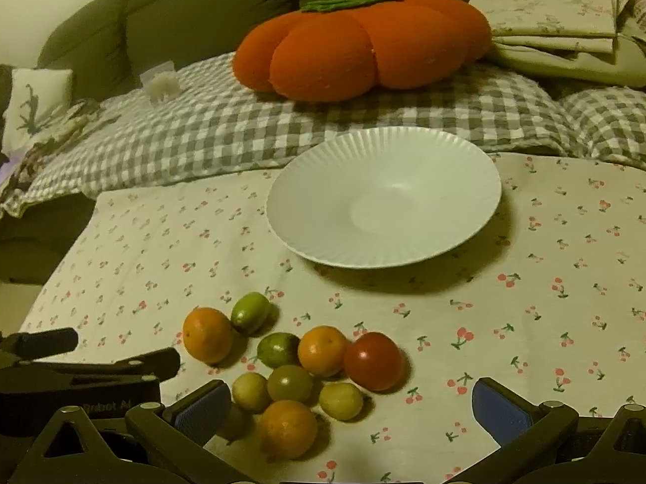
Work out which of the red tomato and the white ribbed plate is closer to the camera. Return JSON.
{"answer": "red tomato"}
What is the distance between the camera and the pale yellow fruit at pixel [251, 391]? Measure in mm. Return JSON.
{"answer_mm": 237}
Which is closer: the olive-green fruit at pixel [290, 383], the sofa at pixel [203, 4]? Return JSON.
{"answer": "olive-green fruit"}
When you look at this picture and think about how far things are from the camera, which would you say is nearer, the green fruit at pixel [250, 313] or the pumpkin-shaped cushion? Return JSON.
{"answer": "green fruit"}
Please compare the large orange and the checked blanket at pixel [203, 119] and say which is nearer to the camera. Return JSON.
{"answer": "large orange"}
